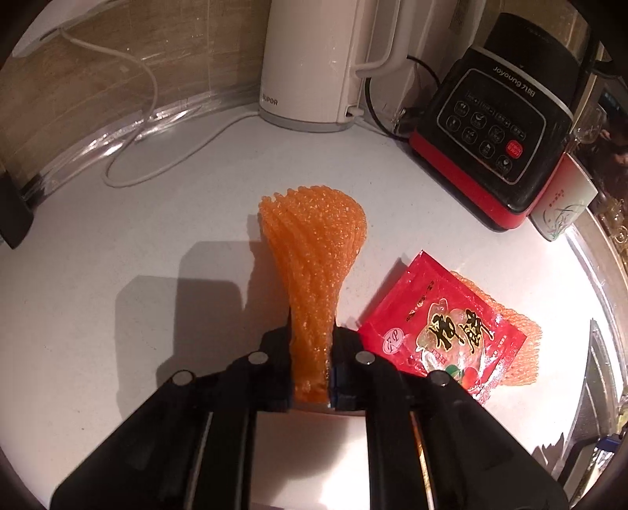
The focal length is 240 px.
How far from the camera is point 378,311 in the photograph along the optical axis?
14.7 centimetres

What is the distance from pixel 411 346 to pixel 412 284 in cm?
4.3

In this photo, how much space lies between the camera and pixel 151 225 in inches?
7.12

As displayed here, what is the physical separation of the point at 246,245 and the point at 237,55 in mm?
314

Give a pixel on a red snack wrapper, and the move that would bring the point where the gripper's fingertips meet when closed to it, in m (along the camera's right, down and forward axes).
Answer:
[440, 330], offset (0.087, 0.014, 0.008)

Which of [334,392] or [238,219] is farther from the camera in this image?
[238,219]

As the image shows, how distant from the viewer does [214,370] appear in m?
0.128

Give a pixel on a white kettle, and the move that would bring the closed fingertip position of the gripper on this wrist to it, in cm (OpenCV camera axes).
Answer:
(310, 63), offset (0.1, -25.6, 8.2)

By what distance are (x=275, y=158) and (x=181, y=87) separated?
202mm

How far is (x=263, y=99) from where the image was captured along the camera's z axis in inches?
10.96

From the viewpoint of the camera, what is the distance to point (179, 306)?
0.147m

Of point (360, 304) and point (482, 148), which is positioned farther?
point (482, 148)

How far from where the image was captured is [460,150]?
22.4 cm

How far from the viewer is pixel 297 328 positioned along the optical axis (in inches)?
3.66

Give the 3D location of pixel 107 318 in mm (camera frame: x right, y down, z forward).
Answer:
(-152, 47, 130)

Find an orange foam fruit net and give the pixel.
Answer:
(314,243)

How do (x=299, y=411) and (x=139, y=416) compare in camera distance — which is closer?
(x=139, y=416)

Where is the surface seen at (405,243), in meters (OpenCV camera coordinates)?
(0.085, -0.012, 0.204)

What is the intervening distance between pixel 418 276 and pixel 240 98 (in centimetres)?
36.4

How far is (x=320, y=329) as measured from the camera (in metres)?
0.092
